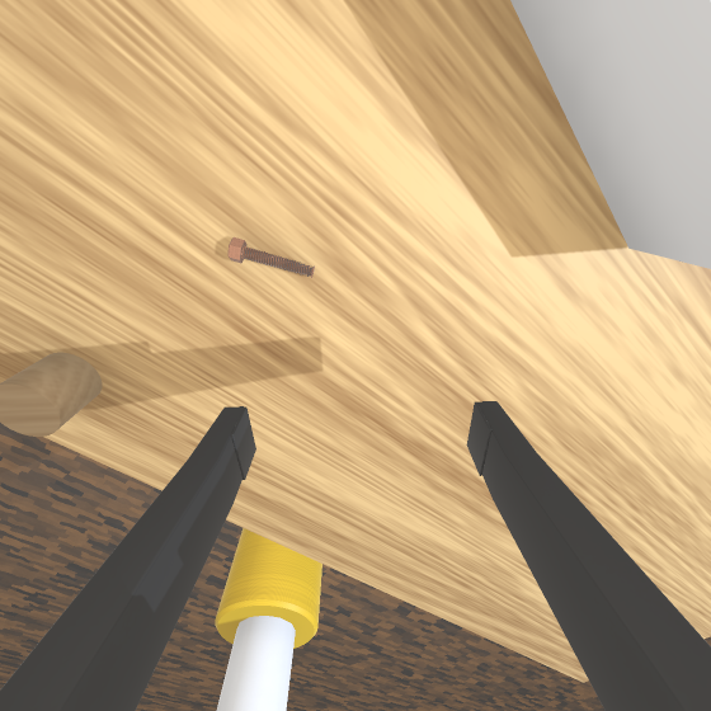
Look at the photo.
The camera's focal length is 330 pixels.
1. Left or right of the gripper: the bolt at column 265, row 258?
Left
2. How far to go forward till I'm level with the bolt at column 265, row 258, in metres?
Roughly 0.061 m
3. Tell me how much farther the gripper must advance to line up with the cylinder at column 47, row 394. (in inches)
Roughly 1.5 in
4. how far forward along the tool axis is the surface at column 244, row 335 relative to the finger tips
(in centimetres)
Roughly 6.8 cm
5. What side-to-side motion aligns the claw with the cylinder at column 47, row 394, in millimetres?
148 mm left
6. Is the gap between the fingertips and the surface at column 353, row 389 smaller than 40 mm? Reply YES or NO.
NO
